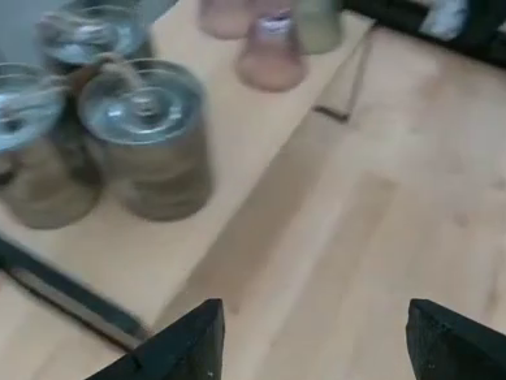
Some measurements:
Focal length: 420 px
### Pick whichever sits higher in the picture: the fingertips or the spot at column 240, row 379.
the fingertips

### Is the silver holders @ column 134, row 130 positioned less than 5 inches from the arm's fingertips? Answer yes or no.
no

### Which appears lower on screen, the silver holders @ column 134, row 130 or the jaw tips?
the jaw tips

